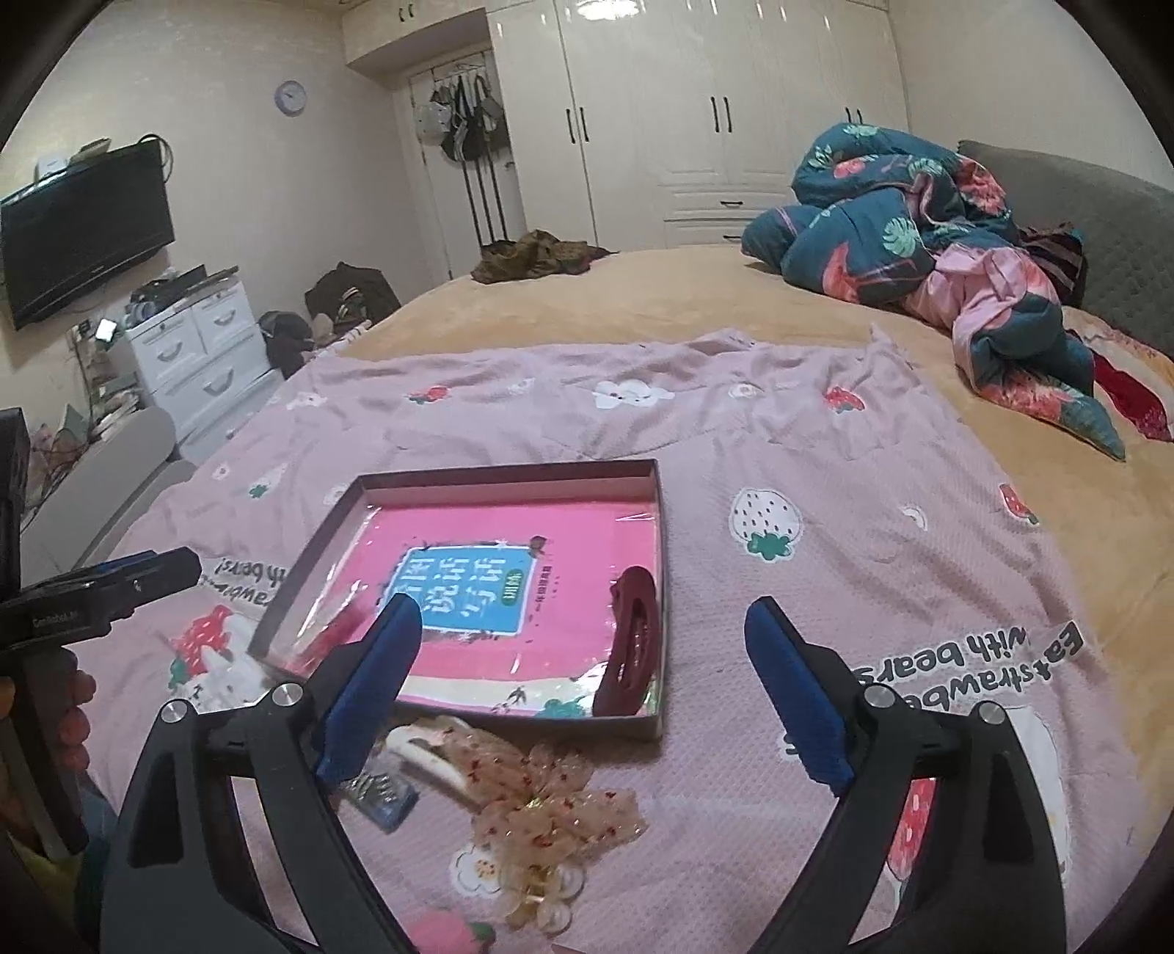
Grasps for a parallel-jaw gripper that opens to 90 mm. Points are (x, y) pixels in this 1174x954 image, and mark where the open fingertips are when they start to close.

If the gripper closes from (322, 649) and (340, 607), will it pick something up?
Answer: No

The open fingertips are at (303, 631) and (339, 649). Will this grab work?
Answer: Yes

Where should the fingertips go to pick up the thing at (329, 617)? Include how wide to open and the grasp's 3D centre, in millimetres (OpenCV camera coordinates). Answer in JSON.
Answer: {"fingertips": [[310, 620], [349, 644]], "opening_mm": 55, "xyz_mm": [-200, 118, 300]}

